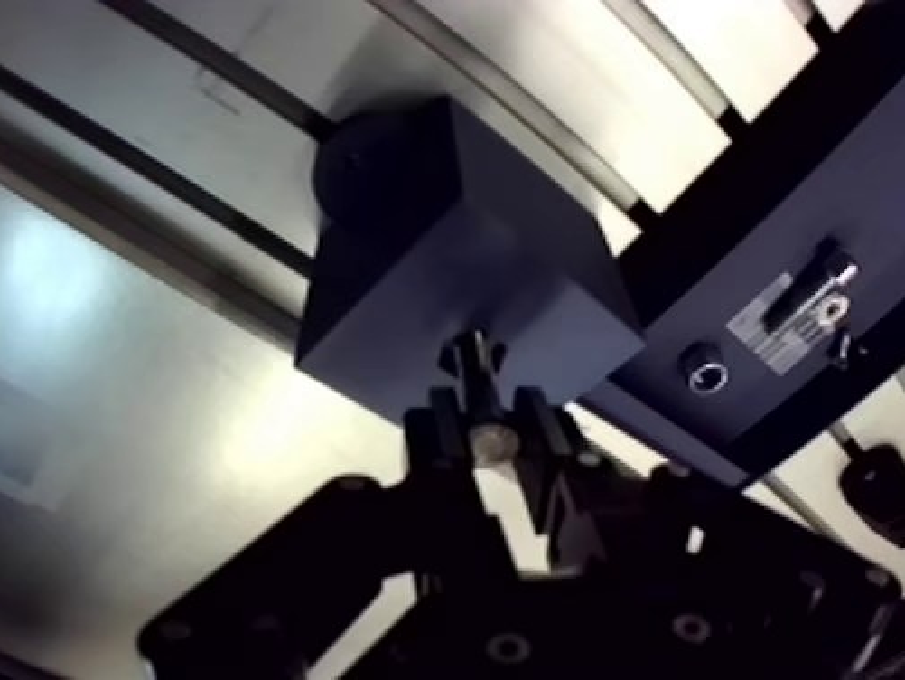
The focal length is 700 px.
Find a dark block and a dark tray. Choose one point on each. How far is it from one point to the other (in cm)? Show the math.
Dark block: pixel (450, 236), depth ≈ 17.2 cm
Dark tray: pixel (884, 143), depth ≈ 20.2 cm
Gap across the image ≈ 18.5 cm
Depth gap = 20.2 − 17.2 = 3.0 cm
Distance = √(gap across the image² + depth gap²) = √(18.5² + 3.0²) = 18.7 cm
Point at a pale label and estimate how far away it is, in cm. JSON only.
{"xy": [772, 322], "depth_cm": 25.3}
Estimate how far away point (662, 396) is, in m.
0.289
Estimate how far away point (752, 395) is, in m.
0.288
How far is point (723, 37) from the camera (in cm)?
19.3
